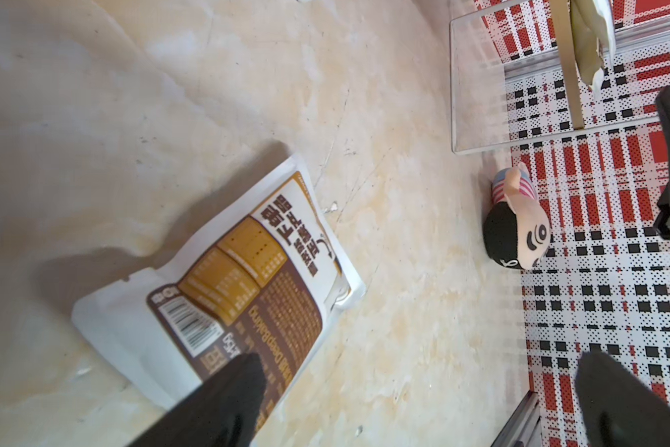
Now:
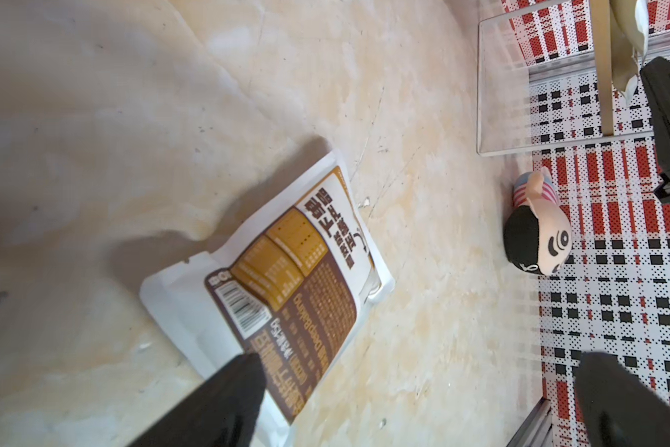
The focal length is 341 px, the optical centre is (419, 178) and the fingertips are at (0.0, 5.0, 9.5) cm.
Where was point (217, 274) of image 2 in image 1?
[161, 291]
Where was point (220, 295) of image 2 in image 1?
[164, 312]
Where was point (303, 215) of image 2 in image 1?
[259, 224]
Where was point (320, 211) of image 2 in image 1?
[278, 219]
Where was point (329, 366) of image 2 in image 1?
[294, 377]
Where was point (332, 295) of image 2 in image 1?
[293, 304]
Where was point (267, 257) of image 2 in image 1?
[218, 270]
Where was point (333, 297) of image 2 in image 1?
[294, 307]
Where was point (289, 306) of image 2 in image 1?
[244, 319]
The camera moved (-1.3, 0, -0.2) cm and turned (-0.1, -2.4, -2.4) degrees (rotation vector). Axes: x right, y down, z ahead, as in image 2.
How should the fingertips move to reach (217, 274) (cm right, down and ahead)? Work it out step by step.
Same point in image 1: (161, 291)
Lens distortion: small
With the camera's turn undone = (161, 291) rotated by (0.1, 2.4, 2.4) degrees = (179, 277)
Parallax in x = 179 − 217 = -38 px
Pixels from centre = 179 − 419 = -240 px
Depth = (focal length × move right − pixels from centre × move ahead) / parallax = (341 × (-1.3) − (-240) × (-0.2)) / (-38) = (-443.3 − 48) / (-38) = -491.3 / (-38) = 12.9 cm
Right of the camera ≈ -7.7 cm
Down from the camera ≈ 3.4 cm
Offset = (right, down, depth) − fingertips = (-7.7, 3.4, 12.9) − (0.0, 5.0, 9.5) = (-7.7, -1.6, 3.4) cm
If I closed now, would that point be between the fingertips? no
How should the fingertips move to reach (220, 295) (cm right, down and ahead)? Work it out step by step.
Same point in image 1: (164, 312)
Lens distortion: small
With the camera's turn undone = (164, 312) rotated by (0.1, 2.4, 2.4) degrees = (181, 297)
Parallax in x = 181 − 220 = -39 px
Pixels from centre = 181 − 419 = -238 px
Depth = (focal length × move right − pixels from centre × move ahead) / parallax = (341 × (-1.3) − (-238) × (-0.2)) / (-39) = (-443.3 − 47.6) / (-39) = -490.9 / (-39) = 12.6 cm
Right of the camera ≈ -7.4 cm
Down from the camera ≈ 4.1 cm
Offset = (right, down, depth) − fingertips = (-7.4, 4.1, 12.6) − (0.0, 5.0, 9.5) = (-7.4, -0.9, 3.1) cm
If I closed now, would that point be between the fingertips? no
